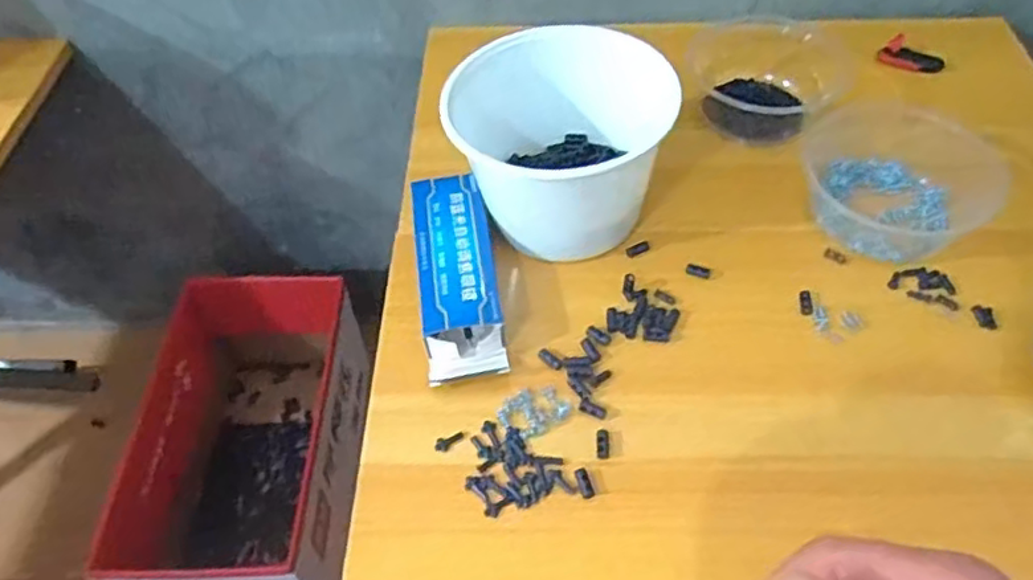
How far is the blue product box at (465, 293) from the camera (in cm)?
56.8
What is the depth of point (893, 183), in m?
0.56
